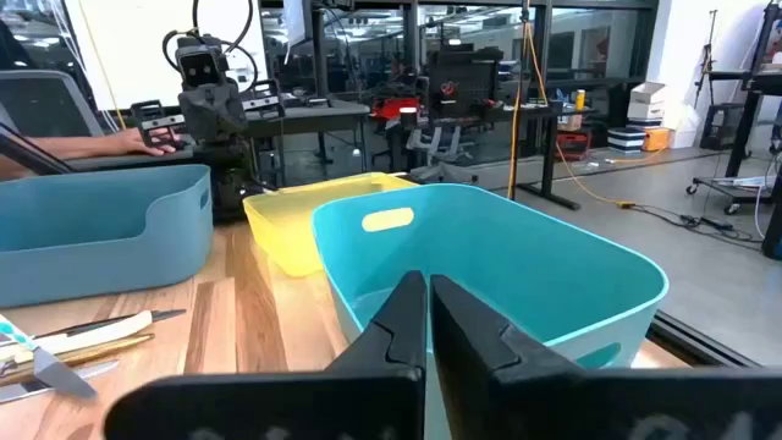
With 9.3 inches more along my pointing direction, would I still be short of the teal-handled utensil?
A. No
B. Yes
Answer:
A. No
What's the left-right and up-down distance between where the gripper is pointing and the teal-handled utensil?
A. right: 12 inches; down: 7 inches
B. right: 12 inches; up: 7 inches
C. left: 12 inches; down: 7 inches
D. left: 12 inches; up: 7 inches
Answer:
C. left: 12 inches; down: 7 inches
